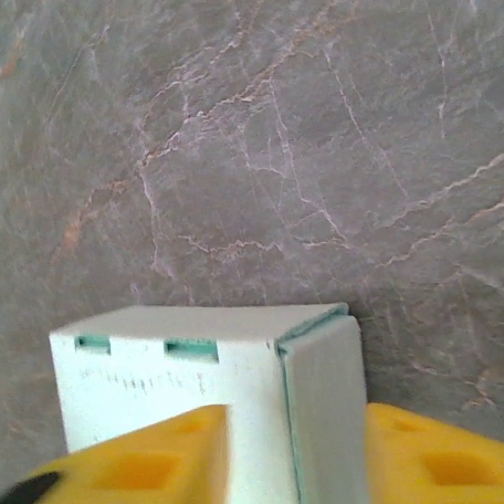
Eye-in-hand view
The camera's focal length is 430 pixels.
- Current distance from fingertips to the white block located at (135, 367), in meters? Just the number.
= 0.058
